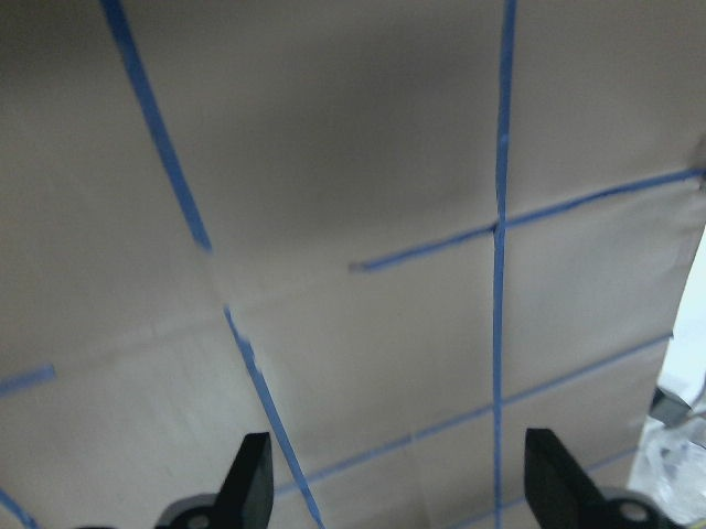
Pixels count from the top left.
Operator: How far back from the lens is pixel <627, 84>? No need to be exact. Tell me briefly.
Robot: It's roughly 39 cm from the lens.
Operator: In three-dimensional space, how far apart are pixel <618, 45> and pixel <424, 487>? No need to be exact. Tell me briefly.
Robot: They're about 42 cm apart.
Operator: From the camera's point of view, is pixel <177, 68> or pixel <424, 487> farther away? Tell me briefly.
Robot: Pixel <424, 487> is farther.
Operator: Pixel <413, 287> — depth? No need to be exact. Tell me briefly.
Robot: I'd estimate 41 cm.
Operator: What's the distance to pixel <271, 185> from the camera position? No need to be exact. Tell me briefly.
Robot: Estimated at 34 cm.
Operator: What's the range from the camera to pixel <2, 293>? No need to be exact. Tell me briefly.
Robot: Estimated at 31 cm.
